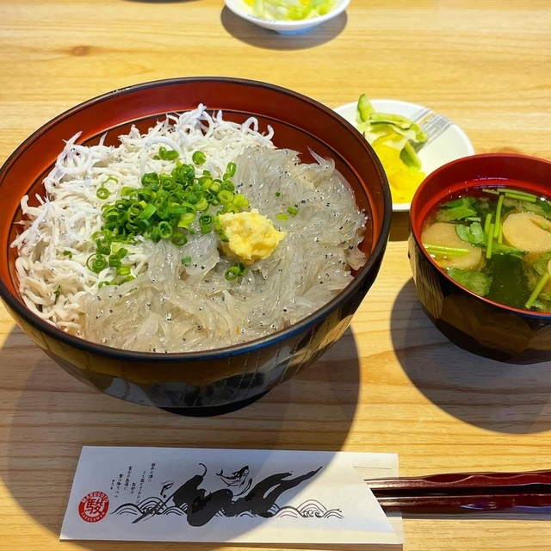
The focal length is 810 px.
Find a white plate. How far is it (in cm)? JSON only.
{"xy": [431, 124], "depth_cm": 57.5}
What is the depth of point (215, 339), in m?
0.396
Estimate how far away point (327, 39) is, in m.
0.672
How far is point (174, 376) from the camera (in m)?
0.353
